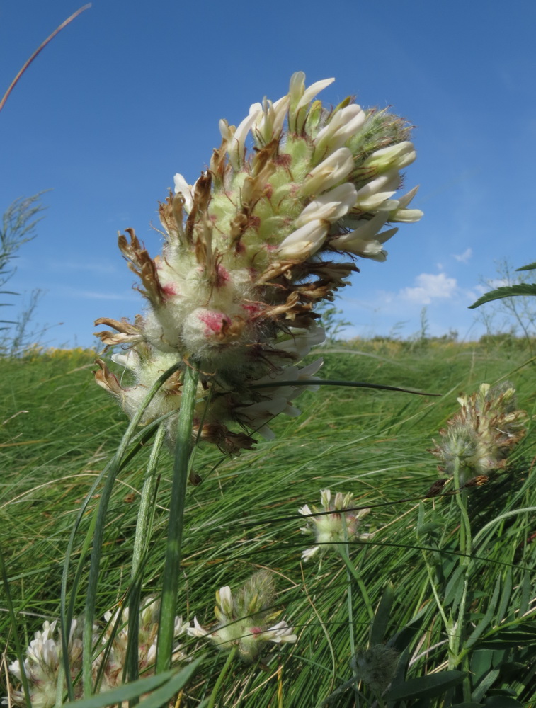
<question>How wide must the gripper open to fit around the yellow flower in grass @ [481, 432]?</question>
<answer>1.2 in</answer>
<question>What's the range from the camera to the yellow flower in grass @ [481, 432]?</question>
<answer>14.0 in</answer>
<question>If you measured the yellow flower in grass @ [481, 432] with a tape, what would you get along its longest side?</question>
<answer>1.9 in</answer>
